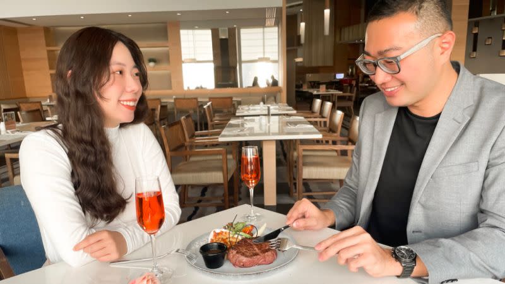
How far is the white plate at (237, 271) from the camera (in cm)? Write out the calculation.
Edges: (186, 248), (285, 266)
Physical size ≈ 27.3 cm
Size in the image = √((285 − 186)² + (266 − 248)²) = 101 px
Focal length ≈ 330 px
Depth = focal length × physical size ÷ size in the image = 330 × 27.3 ÷ 101 = 89.2 cm
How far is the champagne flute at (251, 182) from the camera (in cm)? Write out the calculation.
Edges: (250, 145), (250, 223)
Physical size ≈ 35.1 cm
Size in the image = 223 − 145 = 78 px
Depth = focal length × physical size ÷ size in the image = 330 × 35.1 ÷ 78 = 148.5 cm
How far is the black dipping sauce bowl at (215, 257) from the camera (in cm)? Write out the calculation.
Edges: (199, 250), (227, 250)
Physical size ≈ 7.4 cm
Size in the image = 227 − 199 = 28 px
Depth = focal length × physical size ÷ size in the image = 330 × 7.4 ÷ 28 = 87.2 cm
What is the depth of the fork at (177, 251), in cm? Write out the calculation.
Edges: (110, 263), (196, 258)
Physical size ≈ 24.8 cm
Size in the image = √((196 − 110)² + (263 − 258)²) = 86 px
Depth = focal length × physical size ÷ size in the image = 330 × 24.8 ÷ 86 = 95.2 cm
